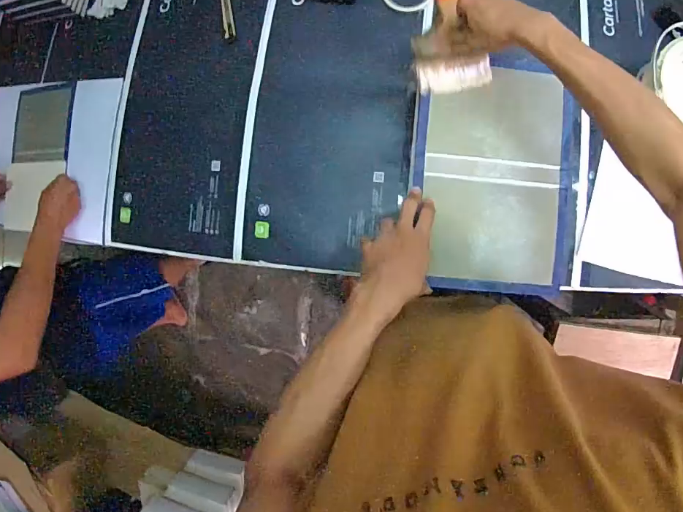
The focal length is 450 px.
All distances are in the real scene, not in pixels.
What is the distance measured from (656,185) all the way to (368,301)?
12.10 inches

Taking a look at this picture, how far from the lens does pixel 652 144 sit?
0.31m

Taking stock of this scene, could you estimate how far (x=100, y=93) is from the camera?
81.6 cm

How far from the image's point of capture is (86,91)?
825mm

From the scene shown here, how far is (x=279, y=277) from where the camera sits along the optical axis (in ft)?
5.28

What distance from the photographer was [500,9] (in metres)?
0.39

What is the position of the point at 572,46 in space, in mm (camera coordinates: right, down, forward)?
(218, -201, 354)

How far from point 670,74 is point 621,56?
6.11 inches

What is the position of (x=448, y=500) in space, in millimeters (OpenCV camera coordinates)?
(63, 163, 258)

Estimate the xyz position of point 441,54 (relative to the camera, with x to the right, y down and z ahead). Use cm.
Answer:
(11.8, -24.9, 50.4)

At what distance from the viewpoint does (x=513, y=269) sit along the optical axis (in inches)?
23.91

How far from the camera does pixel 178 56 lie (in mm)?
774

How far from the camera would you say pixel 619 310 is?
1.49 meters

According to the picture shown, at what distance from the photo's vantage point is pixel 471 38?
451mm
